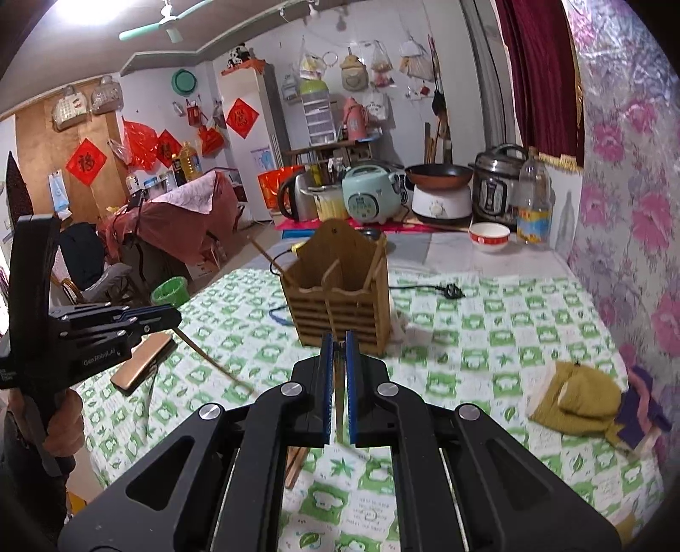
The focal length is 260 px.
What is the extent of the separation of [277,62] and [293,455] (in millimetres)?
3038

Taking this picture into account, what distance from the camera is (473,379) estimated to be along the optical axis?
0.977 ft

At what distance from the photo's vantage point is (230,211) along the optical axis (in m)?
2.022

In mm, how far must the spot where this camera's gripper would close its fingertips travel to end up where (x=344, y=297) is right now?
222

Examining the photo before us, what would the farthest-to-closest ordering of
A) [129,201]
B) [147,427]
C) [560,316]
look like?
[129,201]
[560,316]
[147,427]

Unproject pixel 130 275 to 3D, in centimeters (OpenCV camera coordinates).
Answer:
(-174.3, 3.0, 165.4)

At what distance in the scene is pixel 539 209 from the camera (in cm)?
55.2

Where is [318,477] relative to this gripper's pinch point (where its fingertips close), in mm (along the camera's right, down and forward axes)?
(-25, 186, 88)

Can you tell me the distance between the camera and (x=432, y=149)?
81.53 inches

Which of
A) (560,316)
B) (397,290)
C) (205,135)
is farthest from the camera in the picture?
(205,135)

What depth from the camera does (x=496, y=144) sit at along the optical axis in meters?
1.765

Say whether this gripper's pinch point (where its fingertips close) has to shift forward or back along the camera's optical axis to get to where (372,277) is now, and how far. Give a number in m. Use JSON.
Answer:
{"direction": "forward", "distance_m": 0.192}

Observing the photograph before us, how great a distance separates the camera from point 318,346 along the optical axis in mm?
421

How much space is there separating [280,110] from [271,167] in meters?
0.664

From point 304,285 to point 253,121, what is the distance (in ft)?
7.932

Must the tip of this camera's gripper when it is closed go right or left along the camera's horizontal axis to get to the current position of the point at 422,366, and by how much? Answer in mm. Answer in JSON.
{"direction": "right", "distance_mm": 115}

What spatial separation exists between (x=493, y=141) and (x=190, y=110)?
10.375 ft

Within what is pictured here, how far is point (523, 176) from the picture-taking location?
1.901ft

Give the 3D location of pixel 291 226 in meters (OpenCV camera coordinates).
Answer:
(-0.221, -0.208, 1.164)

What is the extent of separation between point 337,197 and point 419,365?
32.45 inches

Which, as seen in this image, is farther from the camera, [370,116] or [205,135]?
[205,135]

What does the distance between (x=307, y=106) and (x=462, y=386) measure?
2.280 metres

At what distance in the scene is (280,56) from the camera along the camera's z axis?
1970 millimetres

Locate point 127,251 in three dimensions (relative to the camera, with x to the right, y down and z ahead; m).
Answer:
(-1.731, -0.164, 1.599)

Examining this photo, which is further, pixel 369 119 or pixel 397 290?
pixel 369 119

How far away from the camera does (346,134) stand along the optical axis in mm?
2012

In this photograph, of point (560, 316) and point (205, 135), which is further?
point (205, 135)
